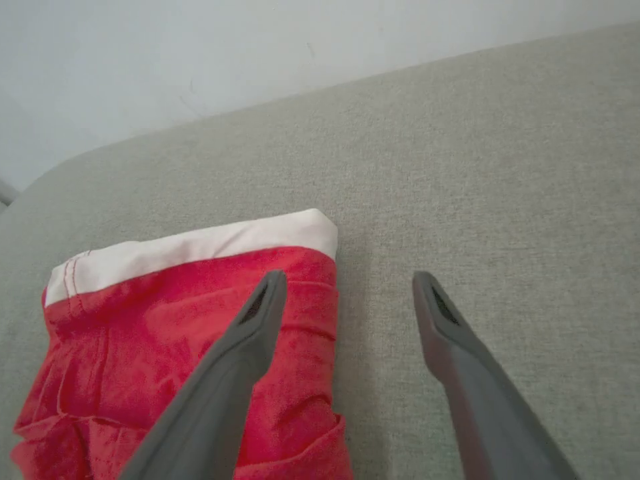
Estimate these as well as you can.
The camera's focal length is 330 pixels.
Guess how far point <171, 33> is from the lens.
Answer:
0.520 m.
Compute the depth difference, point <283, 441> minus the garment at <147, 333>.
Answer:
-0.061 m.
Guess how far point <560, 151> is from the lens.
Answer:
0.193 m.
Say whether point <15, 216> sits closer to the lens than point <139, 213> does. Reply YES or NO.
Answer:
NO.
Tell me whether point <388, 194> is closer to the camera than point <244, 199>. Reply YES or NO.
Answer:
YES.
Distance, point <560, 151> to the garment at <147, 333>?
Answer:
0.267 m.
